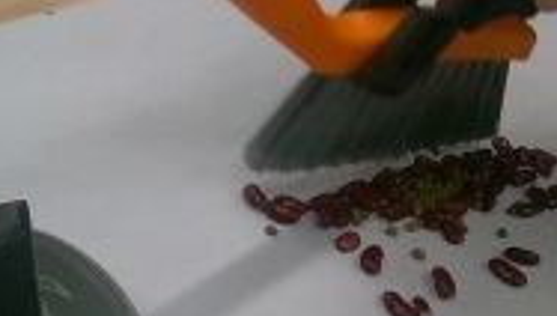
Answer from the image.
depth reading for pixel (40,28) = 427 mm
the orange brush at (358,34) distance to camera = 249 mm
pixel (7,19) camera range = 474 mm
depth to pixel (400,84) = 254 mm
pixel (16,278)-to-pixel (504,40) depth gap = 198 mm
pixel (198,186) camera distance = 296 mm
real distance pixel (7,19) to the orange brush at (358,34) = 323 mm
